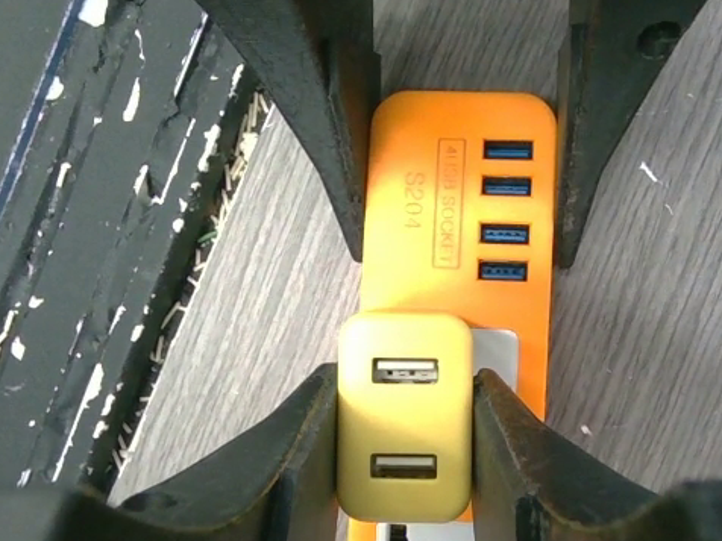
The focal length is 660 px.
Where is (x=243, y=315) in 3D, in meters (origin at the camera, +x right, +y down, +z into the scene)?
(-0.036, 0.014, 0.209)

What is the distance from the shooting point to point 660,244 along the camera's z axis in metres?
0.19

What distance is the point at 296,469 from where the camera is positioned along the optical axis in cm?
8.9

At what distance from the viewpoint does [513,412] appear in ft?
0.35

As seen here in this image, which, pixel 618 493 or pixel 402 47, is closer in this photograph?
pixel 618 493

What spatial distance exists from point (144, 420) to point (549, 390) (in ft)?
0.42

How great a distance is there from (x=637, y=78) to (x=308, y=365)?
125 millimetres

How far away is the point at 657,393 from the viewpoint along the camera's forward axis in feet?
0.60

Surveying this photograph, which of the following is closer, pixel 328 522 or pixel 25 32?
pixel 328 522

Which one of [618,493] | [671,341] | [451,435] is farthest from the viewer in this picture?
[671,341]

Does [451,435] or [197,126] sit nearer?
[451,435]

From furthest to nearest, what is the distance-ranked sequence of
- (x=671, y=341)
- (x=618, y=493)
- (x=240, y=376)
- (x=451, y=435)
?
1. (x=240, y=376)
2. (x=671, y=341)
3. (x=451, y=435)
4. (x=618, y=493)

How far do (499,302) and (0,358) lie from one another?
16.4cm

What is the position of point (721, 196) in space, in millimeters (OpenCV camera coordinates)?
(106, -22, 184)

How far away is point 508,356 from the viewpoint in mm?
160

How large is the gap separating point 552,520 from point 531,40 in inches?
6.67

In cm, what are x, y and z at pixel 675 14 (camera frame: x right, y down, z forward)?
(5.5, -4.4, 11.1)

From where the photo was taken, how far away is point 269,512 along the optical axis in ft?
0.26

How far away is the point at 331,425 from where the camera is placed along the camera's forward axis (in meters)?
0.12

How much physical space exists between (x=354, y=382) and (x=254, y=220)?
3.93 inches

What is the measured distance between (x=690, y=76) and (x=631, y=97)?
7.5cm

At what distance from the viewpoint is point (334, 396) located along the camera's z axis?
4.94 inches

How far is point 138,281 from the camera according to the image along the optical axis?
0.21 metres
